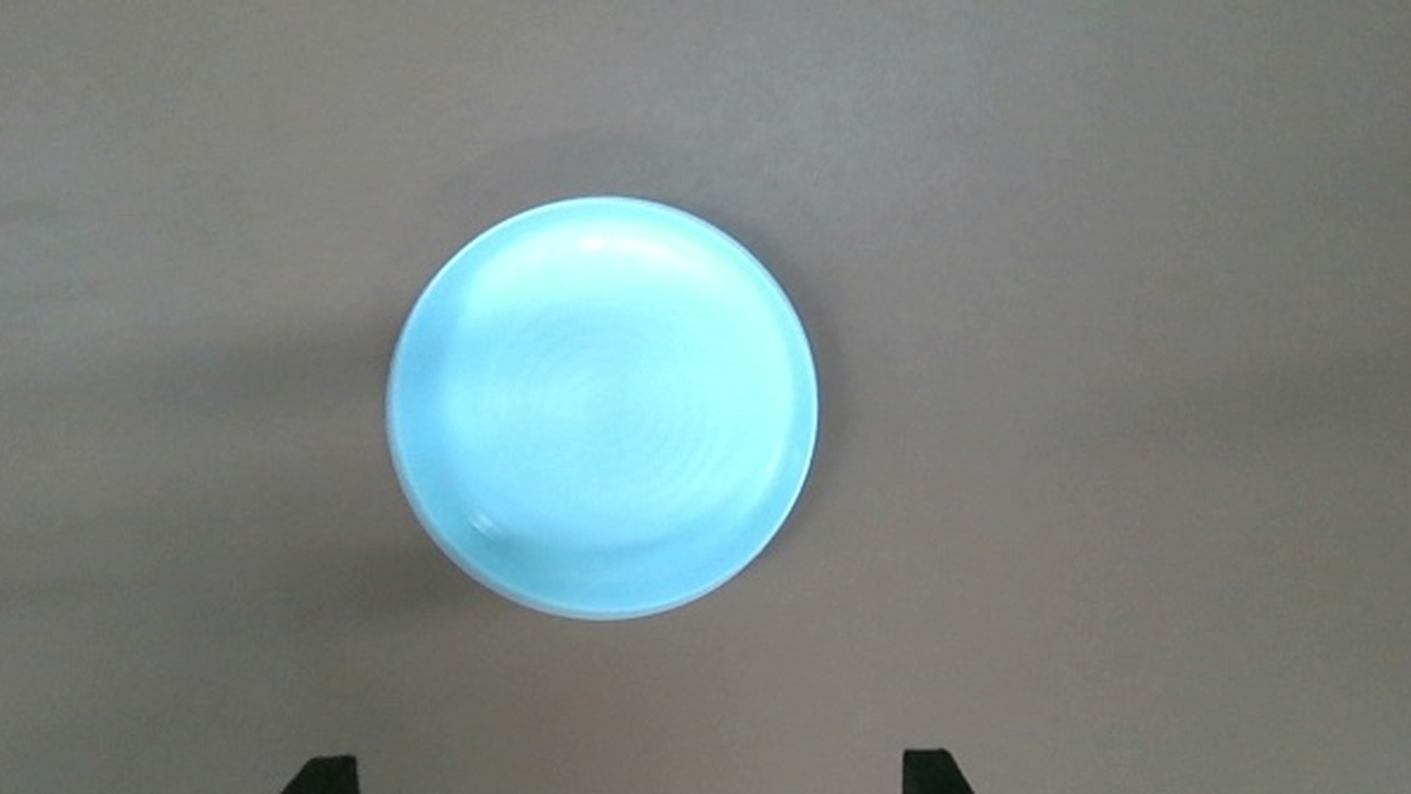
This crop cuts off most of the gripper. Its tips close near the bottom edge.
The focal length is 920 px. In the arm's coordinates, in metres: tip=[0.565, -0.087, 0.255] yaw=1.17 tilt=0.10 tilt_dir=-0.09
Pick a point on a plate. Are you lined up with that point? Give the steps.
Plate: at (606, 410)
Where the gripper would land: (644, 443)
Gap right in the image ≈ -0.017 m
Gap up in the image ≈ 0.015 m
Image right, in the arm's axes = (cos(yaw), sin(yaw)) = (cos(1.17), sin(1.17)) = (0.390, 0.921)
Image up, in the arm's axes = (-sin(yaw), cos(yaw)) = (-0.921, 0.390)
Move = gap right * image right + gap up * image up = -0.017 * (0.390, 0.921) + 0.015 * (-0.921, 0.390) = (-0.020, -0.010) m
Target = tip + move = (0.565, -0.087) + (-0.020, -0.010) = (0.545, -0.097) m
Distance to move = sqrt((-0.020)^2 + (-0.010)^2) = 0.022 m
Lined up (within 0.02 m)? 0.022 >= 0.02, so no
